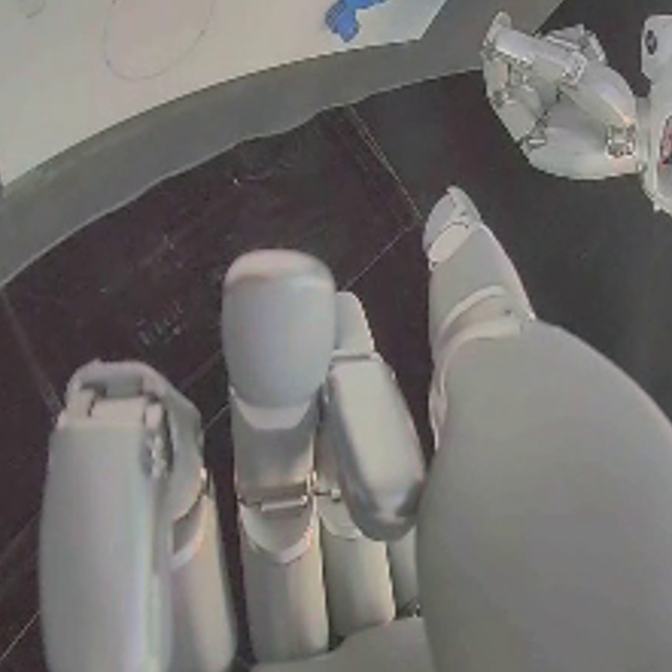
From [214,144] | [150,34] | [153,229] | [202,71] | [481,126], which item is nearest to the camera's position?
[150,34]

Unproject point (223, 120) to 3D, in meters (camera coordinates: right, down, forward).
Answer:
(-0.092, -0.131, 0.307)

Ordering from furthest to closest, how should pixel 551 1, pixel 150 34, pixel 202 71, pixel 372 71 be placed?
pixel 551 1 → pixel 372 71 → pixel 202 71 → pixel 150 34

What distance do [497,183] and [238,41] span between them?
0.873m

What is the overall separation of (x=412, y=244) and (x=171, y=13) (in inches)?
31.09

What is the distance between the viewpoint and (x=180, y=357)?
0.736 m

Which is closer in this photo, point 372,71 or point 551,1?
point 372,71

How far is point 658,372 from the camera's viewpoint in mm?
931

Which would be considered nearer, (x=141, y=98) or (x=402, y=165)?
(x=141, y=98)

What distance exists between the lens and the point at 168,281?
0.735m

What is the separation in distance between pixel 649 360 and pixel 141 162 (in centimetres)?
122.4

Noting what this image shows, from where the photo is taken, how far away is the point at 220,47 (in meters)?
0.238

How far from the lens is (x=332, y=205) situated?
873mm

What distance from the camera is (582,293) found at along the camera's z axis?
0.964 metres

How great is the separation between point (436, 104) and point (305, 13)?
0.777 m

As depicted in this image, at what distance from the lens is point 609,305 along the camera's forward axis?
0.942m

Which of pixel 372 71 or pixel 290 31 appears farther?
pixel 372 71

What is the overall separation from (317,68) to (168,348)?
0.517 metres

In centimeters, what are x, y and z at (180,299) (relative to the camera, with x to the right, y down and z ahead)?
(-28.4, -5.4, 74.2)

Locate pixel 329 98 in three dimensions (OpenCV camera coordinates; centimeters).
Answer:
(-1.4, -19.1, 39.9)

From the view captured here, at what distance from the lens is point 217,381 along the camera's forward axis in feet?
2.474

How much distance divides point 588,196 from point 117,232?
3.426ft

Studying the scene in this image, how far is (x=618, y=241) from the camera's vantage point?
0.883 m
